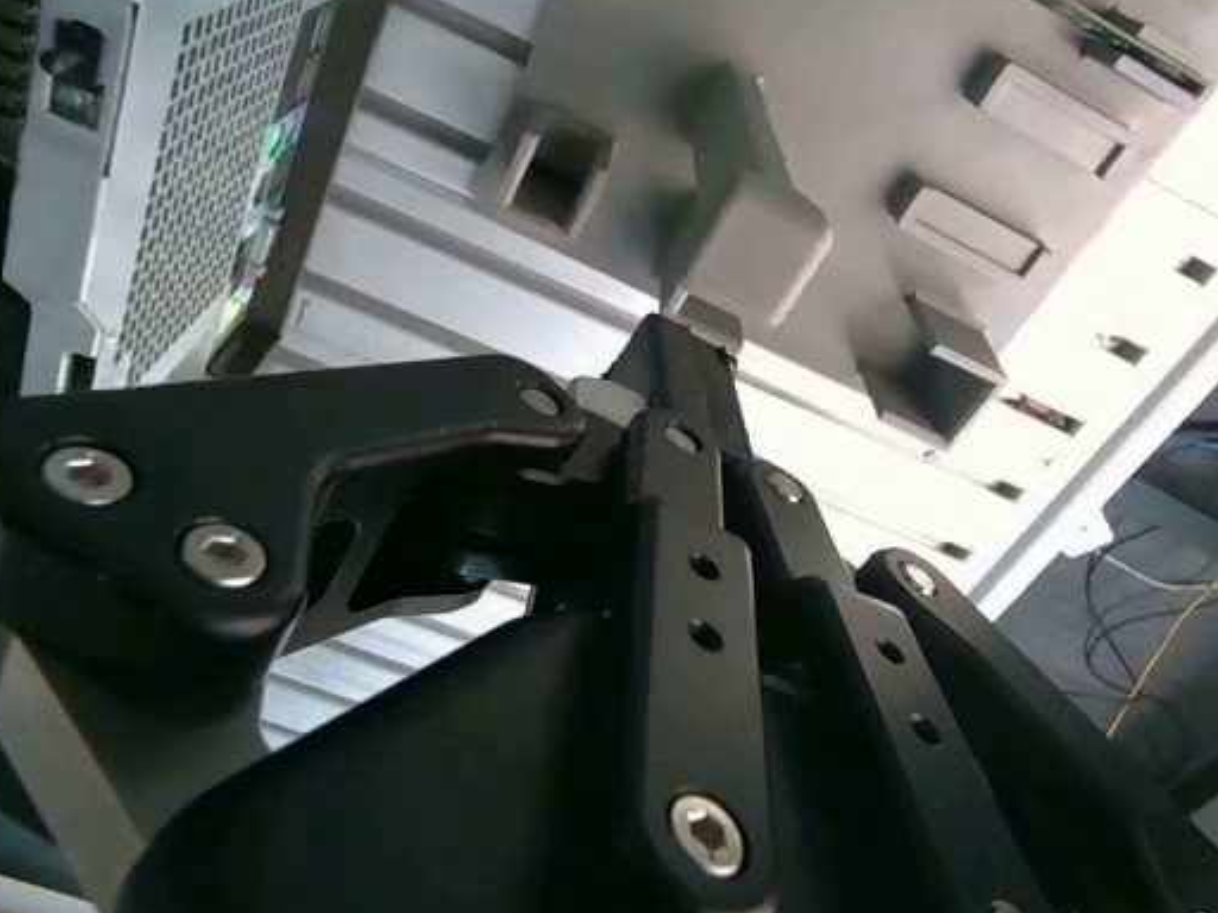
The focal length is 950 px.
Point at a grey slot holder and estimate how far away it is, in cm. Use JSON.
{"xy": [1005, 89], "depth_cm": 31.4}
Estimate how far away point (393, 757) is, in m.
0.069
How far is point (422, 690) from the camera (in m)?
0.076
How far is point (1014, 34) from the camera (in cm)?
31.5
